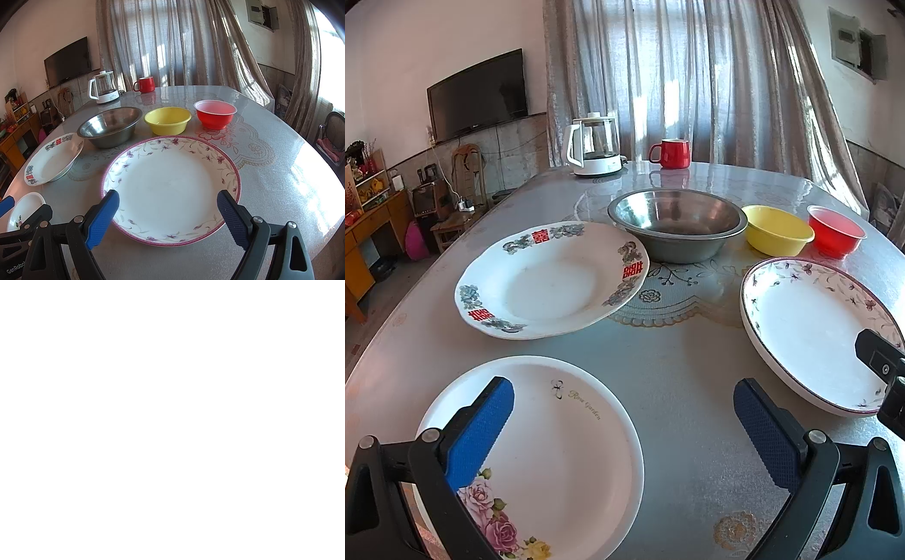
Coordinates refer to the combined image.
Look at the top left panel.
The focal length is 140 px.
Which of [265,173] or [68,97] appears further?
[68,97]

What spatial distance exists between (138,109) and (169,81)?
1.607 meters

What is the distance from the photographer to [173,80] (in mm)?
1777

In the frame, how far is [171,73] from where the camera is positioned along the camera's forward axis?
68.04 inches

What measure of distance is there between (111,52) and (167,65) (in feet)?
2.666

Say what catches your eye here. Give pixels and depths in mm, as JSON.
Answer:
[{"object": "yellow bowl", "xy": [168, 120], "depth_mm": 379}, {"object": "purple-flowered plate", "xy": [171, 187], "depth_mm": 202}, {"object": "red bowl", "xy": [214, 117], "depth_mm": 315}, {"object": "table", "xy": [271, 175], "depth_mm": 207}, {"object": "steel bowl", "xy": [110, 125], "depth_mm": 359}]

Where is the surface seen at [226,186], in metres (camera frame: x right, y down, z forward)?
(0.084, 0.070, 0.191)

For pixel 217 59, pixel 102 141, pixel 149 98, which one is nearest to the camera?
pixel 102 141

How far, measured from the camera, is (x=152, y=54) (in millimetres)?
1554

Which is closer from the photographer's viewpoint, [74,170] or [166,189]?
[166,189]

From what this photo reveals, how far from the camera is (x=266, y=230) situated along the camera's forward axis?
5.0 centimetres

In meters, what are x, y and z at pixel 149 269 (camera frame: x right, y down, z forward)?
(-0.024, 0.143, 0.101)

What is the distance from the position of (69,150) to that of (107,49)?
1.851 m

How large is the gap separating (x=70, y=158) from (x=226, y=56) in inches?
73.57

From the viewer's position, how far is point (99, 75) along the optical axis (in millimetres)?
576

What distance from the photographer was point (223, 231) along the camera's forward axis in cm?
13.7

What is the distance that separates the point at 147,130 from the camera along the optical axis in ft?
1.193

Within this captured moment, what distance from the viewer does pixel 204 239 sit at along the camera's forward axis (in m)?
0.130
